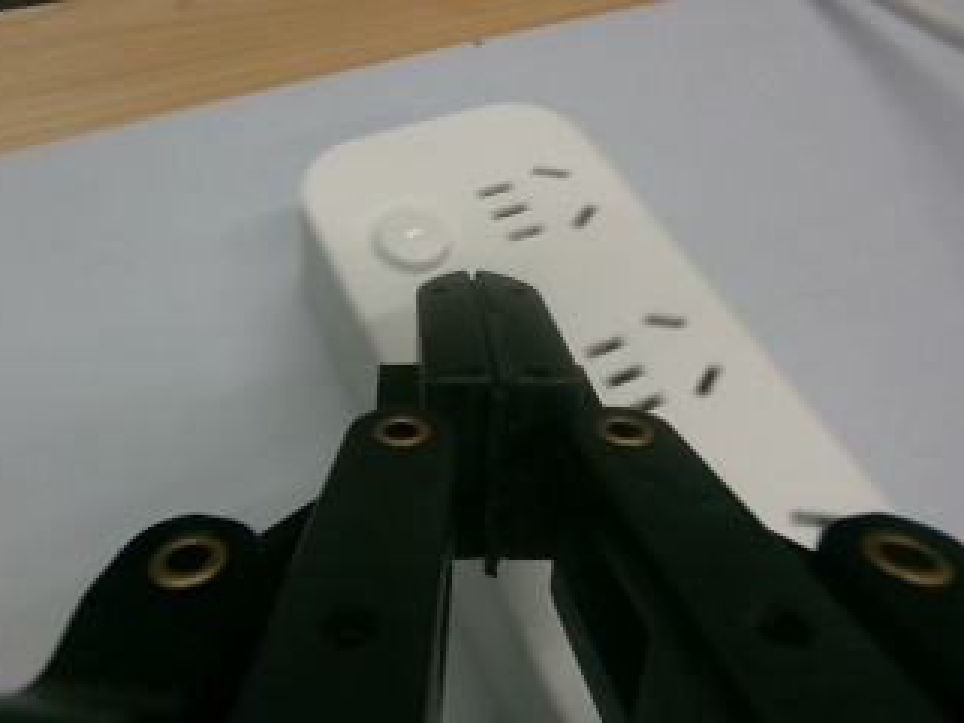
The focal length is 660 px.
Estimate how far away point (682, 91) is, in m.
0.219
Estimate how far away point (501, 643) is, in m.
0.095
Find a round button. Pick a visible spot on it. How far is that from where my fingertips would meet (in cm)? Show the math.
Where the fingertips would meet: at (483, 373), depth: about 11.2 cm
Round button: at (408, 233), depth: about 13.2 cm
Ahead = object depth - fingertip depth = 13.2 - 11.2 = 2.0 cm
Right of the fingertips: about -1.3 cm
Down from the fingertips: about -2.8 cm
Distance = sqrt(ahead^2 + right^2 + down^2) = sqrt(2.0^2 + (-1.3)^2 + (-2.8)^2) = 3.7 cm
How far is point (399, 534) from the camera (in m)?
0.060
